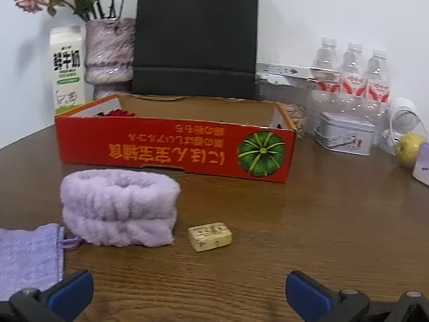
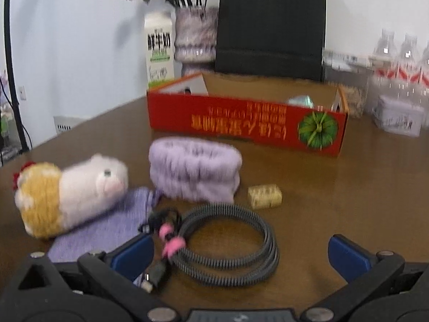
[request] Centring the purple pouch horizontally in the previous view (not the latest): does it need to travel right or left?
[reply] Right.
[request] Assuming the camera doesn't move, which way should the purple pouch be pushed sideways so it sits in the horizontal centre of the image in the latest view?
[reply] Right.
